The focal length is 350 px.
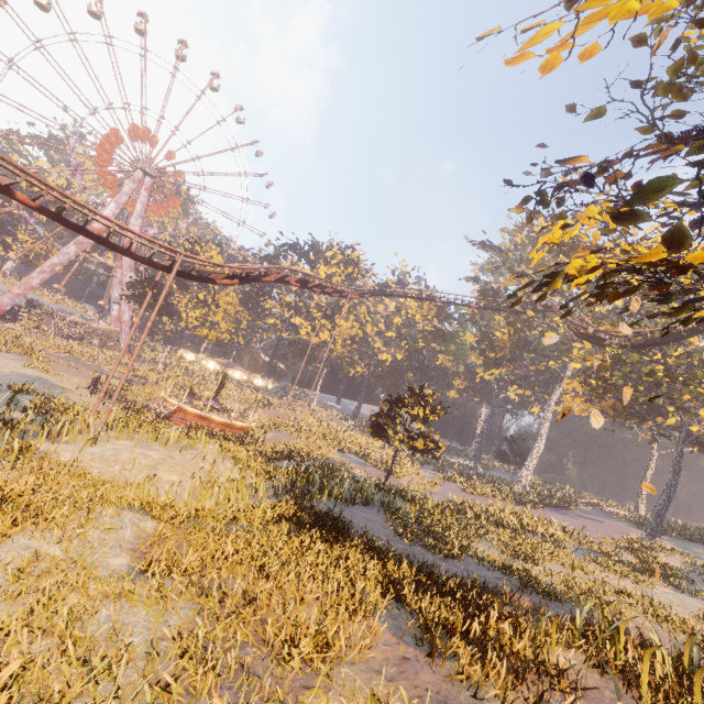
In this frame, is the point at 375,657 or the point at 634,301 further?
the point at 634,301

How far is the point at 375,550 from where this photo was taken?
9656mm

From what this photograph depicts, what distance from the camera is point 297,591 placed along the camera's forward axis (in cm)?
688

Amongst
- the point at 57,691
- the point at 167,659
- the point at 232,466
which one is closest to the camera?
the point at 57,691

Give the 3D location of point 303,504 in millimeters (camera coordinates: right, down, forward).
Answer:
(-1742, 5420, 12523)

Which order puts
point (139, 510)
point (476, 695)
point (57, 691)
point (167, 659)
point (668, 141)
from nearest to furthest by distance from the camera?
point (57, 691) → point (167, 659) → point (476, 695) → point (668, 141) → point (139, 510)

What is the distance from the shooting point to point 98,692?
150 inches

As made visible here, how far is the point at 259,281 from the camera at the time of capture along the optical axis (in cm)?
2303

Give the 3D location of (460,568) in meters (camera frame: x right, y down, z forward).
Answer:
(3.18, 6.35, 10.34)

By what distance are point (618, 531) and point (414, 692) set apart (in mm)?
29900

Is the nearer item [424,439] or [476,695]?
[476,695]

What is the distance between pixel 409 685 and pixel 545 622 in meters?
3.50

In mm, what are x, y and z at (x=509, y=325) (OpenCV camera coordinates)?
(18050, -3082, 40250)

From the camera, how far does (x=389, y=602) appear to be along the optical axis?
23.1 ft

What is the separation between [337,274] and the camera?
2383 inches

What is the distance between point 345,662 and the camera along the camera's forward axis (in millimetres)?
5055

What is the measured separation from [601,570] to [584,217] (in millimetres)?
14424

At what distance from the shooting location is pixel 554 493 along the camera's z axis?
41.9m

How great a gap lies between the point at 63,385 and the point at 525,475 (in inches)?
1834

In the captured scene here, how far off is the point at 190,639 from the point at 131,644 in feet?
2.42

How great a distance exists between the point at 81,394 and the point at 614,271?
92.9ft

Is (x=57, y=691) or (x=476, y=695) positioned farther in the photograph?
(x=476, y=695)

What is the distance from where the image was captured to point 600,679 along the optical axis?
19.5ft
